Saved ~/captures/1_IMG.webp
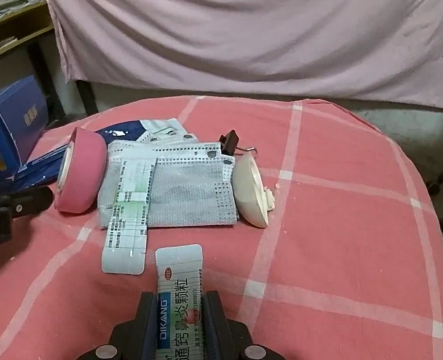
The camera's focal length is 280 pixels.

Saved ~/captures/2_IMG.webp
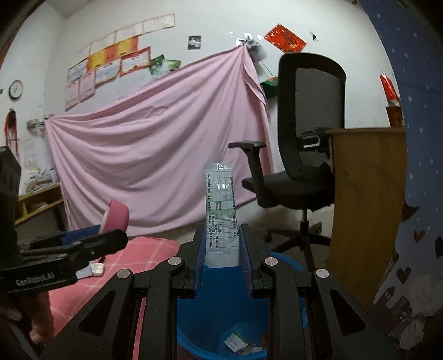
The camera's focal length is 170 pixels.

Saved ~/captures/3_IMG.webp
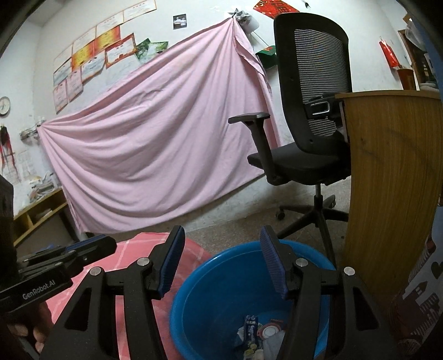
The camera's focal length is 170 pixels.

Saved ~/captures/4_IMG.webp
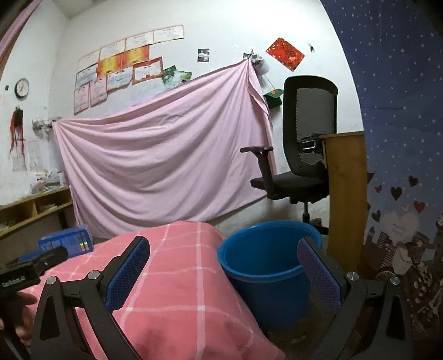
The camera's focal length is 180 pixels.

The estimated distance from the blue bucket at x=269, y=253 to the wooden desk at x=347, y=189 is 407 mm.
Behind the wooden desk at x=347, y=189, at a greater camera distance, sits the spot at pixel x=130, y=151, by 611 mm.
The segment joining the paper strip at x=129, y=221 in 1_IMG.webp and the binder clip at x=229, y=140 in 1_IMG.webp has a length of 111 mm.
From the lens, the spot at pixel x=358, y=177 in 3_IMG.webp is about 390 mm away.
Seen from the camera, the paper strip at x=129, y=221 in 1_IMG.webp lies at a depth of 143 mm.
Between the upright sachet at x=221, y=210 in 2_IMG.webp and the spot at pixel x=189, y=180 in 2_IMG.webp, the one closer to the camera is the upright sachet at x=221, y=210 in 2_IMG.webp.
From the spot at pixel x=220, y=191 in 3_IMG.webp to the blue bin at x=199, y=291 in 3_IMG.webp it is 877 mm.
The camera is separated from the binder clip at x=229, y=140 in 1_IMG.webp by 222 mm.
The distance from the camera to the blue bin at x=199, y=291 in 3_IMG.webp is 276 mm.
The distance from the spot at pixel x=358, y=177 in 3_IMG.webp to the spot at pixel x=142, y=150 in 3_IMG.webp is 1115 mm.
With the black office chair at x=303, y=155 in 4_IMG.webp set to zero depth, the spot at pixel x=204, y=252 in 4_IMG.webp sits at -378 mm.
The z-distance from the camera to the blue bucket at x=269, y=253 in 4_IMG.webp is 518 mm.
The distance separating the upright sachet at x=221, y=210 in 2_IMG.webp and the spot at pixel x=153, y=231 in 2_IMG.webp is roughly 1183 mm.
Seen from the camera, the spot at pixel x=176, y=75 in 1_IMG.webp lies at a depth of 1023 mm.
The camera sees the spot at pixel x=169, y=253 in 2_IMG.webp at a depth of 378 mm.
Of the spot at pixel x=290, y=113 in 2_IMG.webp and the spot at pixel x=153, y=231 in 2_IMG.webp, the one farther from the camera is the spot at pixel x=153, y=231 in 2_IMG.webp.
